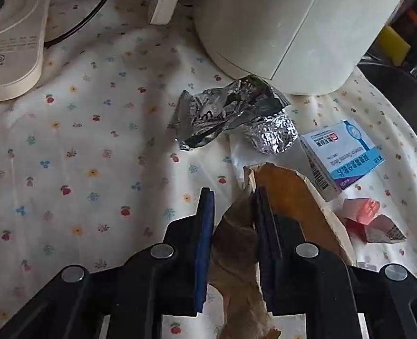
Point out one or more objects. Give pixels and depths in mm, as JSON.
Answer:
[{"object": "brown wrapper", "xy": [239, 274], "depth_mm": 107}]

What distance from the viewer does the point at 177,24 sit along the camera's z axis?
0.331 m

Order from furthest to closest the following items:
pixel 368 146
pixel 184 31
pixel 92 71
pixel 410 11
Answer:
pixel 410 11 > pixel 184 31 > pixel 368 146 > pixel 92 71

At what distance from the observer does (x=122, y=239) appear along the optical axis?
18.9 centimetres

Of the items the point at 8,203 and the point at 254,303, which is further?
the point at 8,203

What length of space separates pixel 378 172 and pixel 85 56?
0.351 m

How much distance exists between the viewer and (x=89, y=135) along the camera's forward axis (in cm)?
22.2

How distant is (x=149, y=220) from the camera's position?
0.198 metres

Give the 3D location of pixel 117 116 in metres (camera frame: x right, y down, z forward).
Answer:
(-0.079, -0.044, 0.242)

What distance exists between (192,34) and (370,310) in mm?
340

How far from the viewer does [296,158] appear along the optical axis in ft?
0.843

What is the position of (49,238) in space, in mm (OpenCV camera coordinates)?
(-107, 50, 173)

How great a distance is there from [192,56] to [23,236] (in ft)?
0.798

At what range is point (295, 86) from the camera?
31.3 centimetres

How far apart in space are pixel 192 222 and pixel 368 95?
0.382 m

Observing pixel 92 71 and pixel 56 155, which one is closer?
pixel 56 155

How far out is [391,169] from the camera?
11.97 inches

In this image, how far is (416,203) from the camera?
0.911 feet
